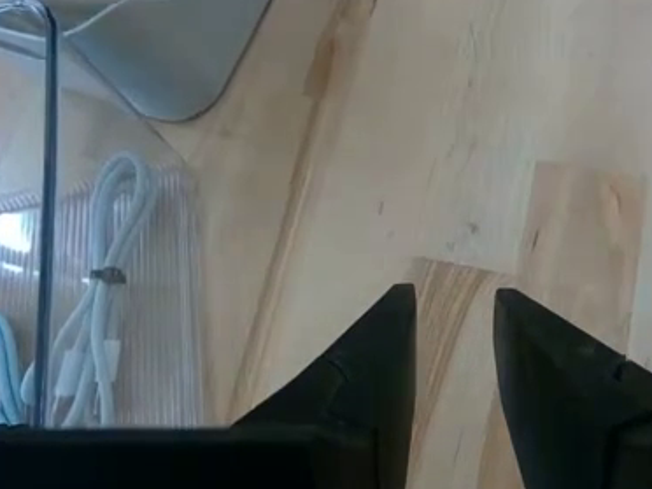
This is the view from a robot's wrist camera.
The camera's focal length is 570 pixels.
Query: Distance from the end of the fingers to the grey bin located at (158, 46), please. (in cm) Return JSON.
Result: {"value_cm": 17.9}
